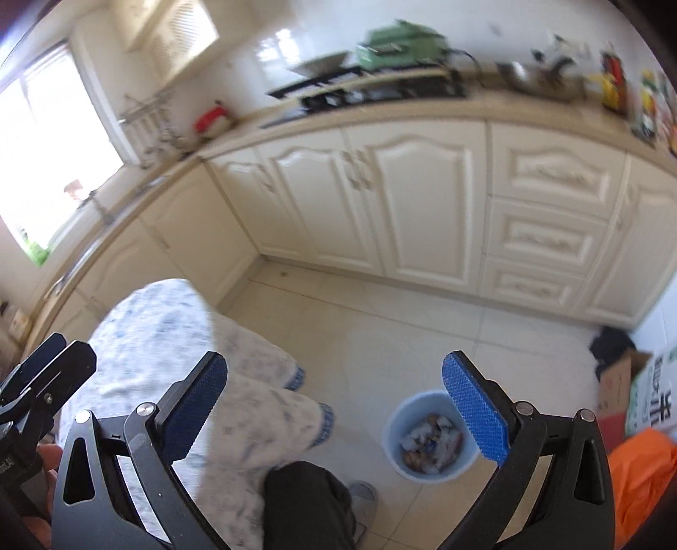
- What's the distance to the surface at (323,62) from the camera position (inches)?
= 27.3
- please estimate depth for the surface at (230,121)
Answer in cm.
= 146.1
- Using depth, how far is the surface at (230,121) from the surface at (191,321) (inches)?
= 65.4
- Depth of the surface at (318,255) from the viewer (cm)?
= 126.1
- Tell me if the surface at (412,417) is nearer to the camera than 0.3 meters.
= no
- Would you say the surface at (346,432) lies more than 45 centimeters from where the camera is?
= yes
